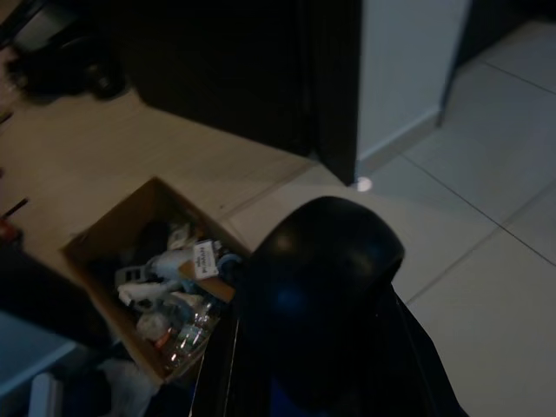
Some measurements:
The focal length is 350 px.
What's the depth of pixel 56,381 in this frame? No need to be exact. 26 inches.
I'd like to know the distance between pixel 539,221 and pixel 466,232. No need to be exact. Around 7 inches, point to point.
What is the Euclidean distance between pixel 393,177 and pixel 288,137? No need to be exact. Approximately 12 inches.
Can you tell how far pixel 539,221 is from the camera? No need to be exact. Depth: 32 inches.
depth of pixel 393,177
No need to be exact. Maybe 37 inches.
